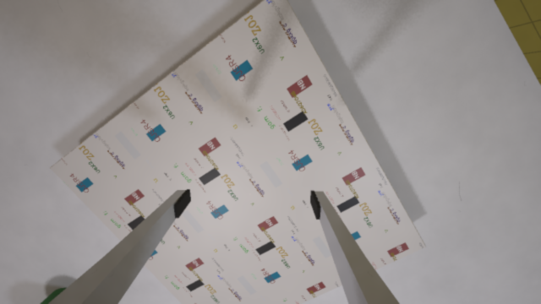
The camera's distance to the spot at pixel column 410, row 272 comes out to 10.1 inches.
From the box located at column 243, row 170 to the spot at pixel column 4, row 88 it is 9.7 inches.
Measured from the camera, the spot at pixel column 25, row 221 sits behind the box located at column 243, row 170 by 2.5 inches.
Measured from the camera, the spot at pixel column 4, row 88 sits behind the spot at pixel column 334, row 85 by 1.7 inches.
The picture puts the spot at pixel column 12, row 225 at a depth of 10.2 inches.
